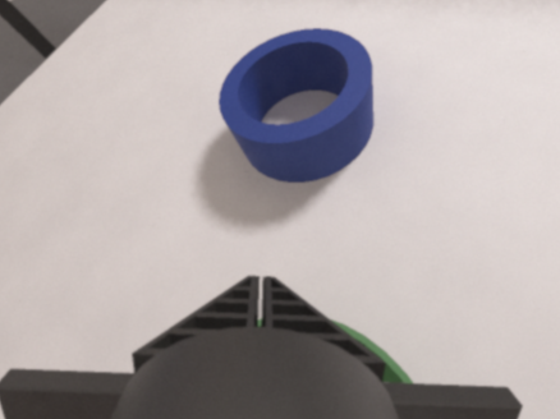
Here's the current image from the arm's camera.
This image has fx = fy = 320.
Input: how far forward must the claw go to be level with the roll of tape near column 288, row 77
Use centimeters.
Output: 16.4 cm.
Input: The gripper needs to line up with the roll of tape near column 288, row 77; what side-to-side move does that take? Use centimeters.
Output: Right by 1.9 cm.
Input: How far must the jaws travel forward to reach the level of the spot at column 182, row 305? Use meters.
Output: 0.065 m.
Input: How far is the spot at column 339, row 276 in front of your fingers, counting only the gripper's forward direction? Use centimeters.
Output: 5.4 cm.
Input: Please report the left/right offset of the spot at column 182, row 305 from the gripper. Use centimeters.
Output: Left by 5.3 cm.
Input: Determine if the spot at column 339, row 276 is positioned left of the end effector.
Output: No.
